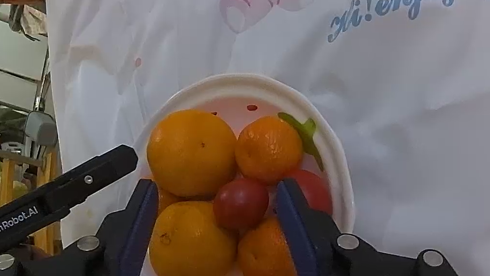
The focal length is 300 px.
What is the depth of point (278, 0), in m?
0.229
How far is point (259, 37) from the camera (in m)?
0.232
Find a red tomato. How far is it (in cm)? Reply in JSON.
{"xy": [240, 204], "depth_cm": 16.2}
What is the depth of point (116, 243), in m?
0.079
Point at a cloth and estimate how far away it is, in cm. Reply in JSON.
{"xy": [447, 35], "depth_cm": 12.8}
